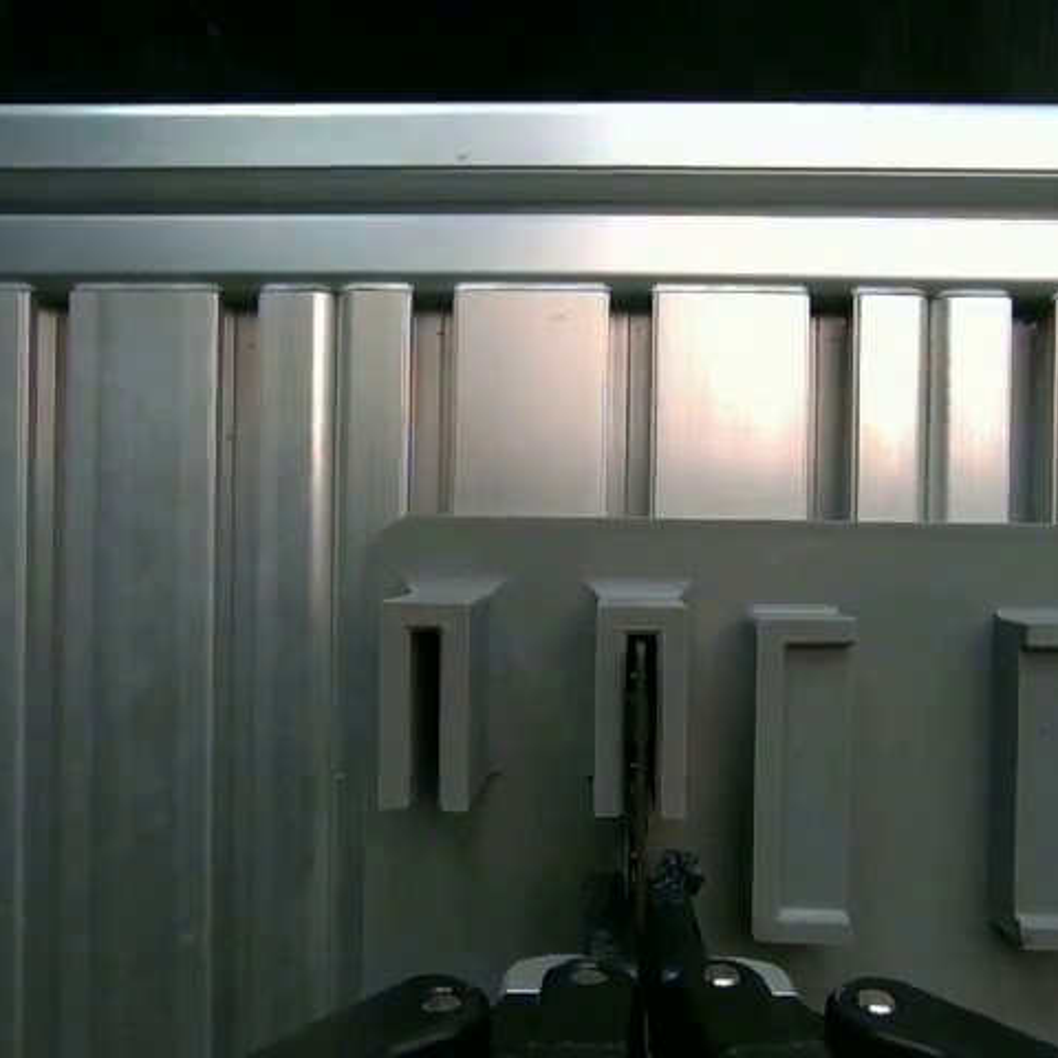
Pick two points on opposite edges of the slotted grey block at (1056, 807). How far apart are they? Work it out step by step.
Physical size ≈ 6.0 cm
Edge pixels: (1056, 609), (1056, 948)
Size in pixels = 948 − 609 = 339 px
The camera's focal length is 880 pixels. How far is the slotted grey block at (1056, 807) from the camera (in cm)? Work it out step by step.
Distance from the camera = focal length × physical size ÷ size in pixels = 880 × 6.0 ÷ 339 = 15.6 cm
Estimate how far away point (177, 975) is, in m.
0.175
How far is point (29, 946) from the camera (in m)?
0.176
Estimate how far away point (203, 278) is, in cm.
17.5
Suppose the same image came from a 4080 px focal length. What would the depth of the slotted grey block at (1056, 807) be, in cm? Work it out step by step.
Distance from the camera = focal length × physical size ÷ size in pixels = 4080 × 6.0 ÷ 339 = 72.2 cm
